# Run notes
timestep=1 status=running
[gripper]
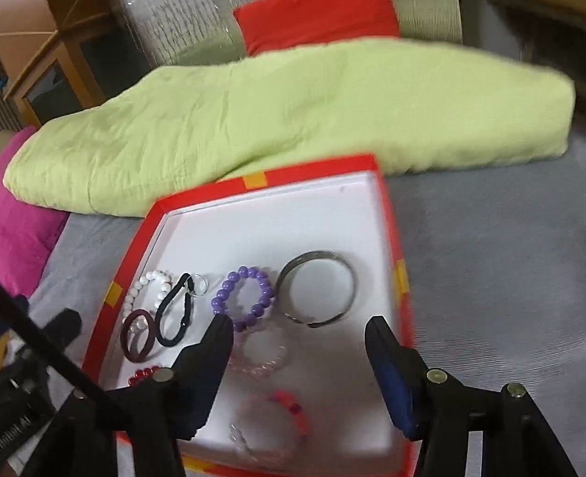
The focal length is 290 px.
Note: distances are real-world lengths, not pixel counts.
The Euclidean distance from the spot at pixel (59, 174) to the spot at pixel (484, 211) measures 21.1 in.
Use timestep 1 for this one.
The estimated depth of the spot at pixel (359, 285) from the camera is 8.0 in.
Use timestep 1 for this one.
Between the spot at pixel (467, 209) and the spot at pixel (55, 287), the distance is 21.7 in.
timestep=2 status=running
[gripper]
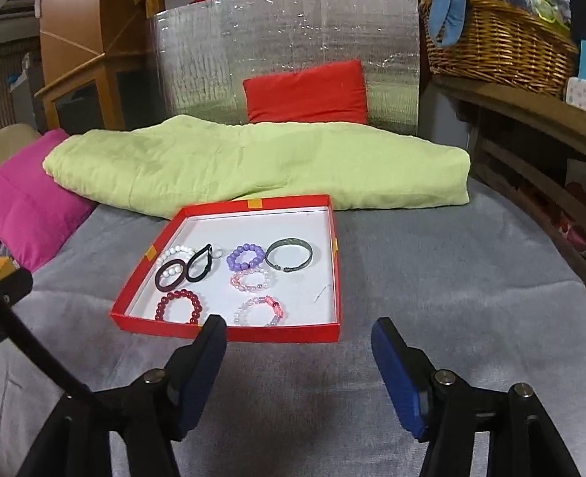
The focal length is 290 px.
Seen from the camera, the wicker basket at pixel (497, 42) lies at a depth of 15.5 in.
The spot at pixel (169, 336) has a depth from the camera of 11.1 in.
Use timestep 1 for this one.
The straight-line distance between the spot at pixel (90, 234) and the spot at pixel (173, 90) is 11.2 in.
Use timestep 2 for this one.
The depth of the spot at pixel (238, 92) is 37.0 in.
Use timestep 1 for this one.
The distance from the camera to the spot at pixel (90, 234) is 14.9 in.
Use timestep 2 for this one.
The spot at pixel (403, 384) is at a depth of 3.1 in.
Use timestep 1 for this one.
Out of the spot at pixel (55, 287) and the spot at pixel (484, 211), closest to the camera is the spot at pixel (484, 211).
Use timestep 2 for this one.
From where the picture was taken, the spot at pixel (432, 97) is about 34.3 in away.
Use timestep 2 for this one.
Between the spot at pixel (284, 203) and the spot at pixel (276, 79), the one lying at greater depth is the spot at pixel (276, 79).
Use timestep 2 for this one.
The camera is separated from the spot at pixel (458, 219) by 17.1 in.
